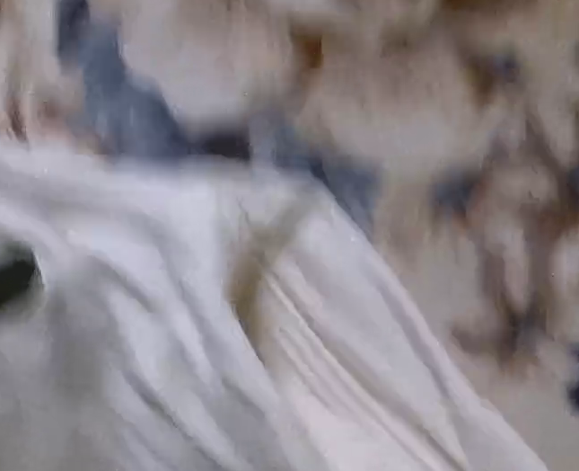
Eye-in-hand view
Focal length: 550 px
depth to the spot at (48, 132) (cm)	19.8
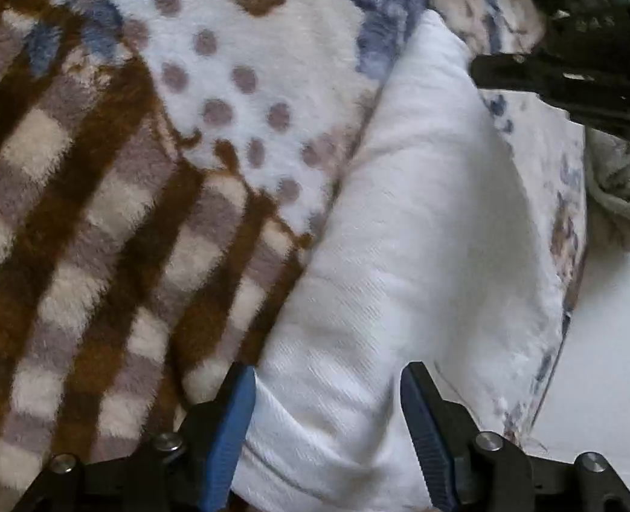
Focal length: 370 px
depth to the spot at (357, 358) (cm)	12.7
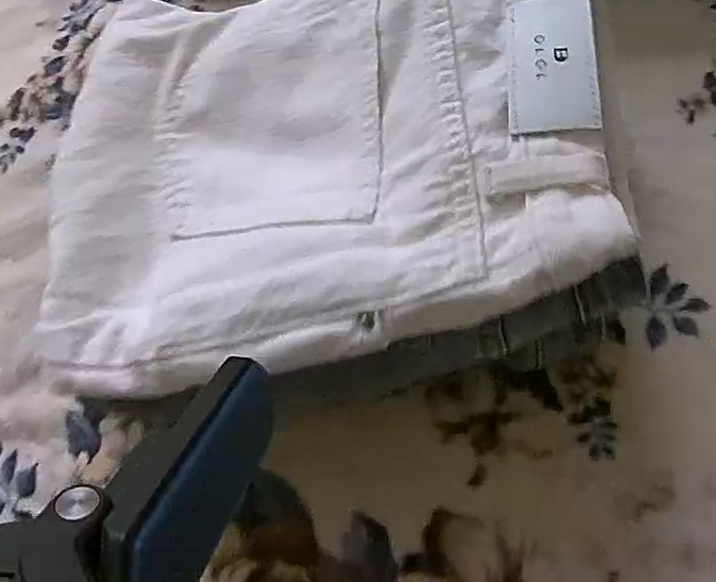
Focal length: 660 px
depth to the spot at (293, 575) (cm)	38.4
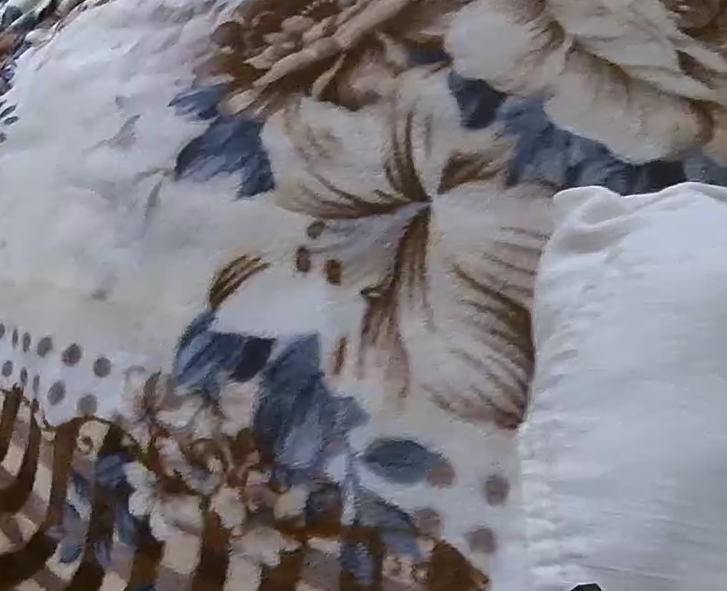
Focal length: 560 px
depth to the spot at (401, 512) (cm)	17.5
